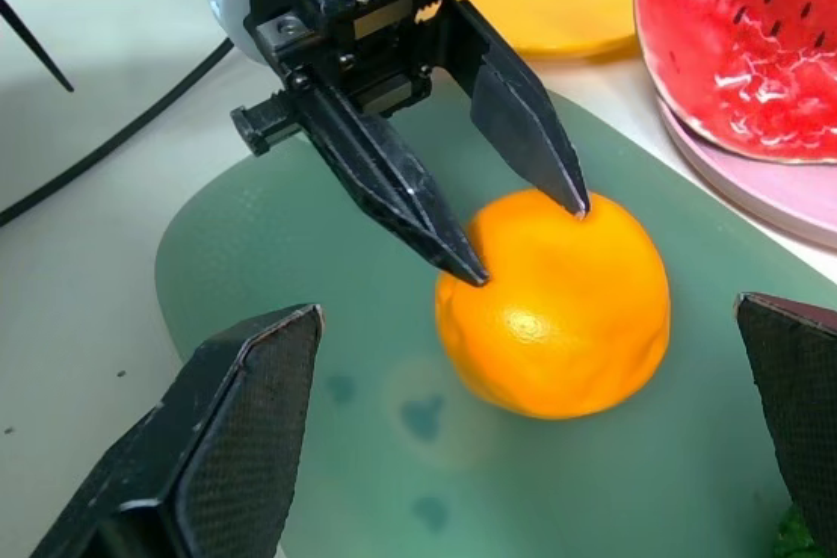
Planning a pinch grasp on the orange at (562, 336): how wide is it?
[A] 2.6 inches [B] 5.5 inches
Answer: [A]
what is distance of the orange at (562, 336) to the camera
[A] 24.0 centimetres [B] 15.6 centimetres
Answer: [B]
